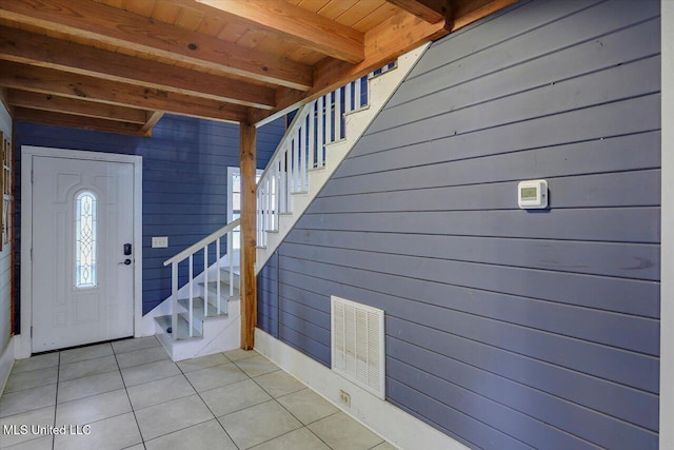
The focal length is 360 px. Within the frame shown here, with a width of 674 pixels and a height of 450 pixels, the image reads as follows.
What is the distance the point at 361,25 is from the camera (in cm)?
218

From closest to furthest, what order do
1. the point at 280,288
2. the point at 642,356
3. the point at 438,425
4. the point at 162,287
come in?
the point at 642,356 < the point at 438,425 < the point at 280,288 < the point at 162,287

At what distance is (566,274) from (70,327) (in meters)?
4.51

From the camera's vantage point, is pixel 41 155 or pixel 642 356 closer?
pixel 642 356

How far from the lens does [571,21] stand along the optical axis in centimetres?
141

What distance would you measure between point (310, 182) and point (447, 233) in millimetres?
1397

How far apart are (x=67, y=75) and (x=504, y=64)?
3.11 m

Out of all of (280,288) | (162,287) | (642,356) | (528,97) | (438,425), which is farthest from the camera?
(162,287)

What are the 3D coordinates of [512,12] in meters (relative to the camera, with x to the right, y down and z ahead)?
(0.77, -0.94, 1.61)

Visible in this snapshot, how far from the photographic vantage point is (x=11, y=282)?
3521 millimetres

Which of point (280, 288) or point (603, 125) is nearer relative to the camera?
point (603, 125)

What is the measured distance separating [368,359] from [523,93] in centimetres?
176

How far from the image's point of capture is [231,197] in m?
4.74

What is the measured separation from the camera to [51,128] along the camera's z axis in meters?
3.77

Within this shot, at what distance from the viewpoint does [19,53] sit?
2.21 m

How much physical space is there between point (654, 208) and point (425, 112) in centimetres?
111

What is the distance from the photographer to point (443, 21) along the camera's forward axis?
1.81 meters

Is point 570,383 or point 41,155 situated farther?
point 41,155

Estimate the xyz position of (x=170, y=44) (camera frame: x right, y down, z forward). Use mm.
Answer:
(-992, -1070, 2162)

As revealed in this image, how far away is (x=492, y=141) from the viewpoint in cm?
166

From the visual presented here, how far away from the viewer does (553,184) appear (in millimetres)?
1452

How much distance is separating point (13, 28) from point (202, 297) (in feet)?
10.3

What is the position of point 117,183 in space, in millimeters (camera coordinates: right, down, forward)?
(-2451, -458, 4062)
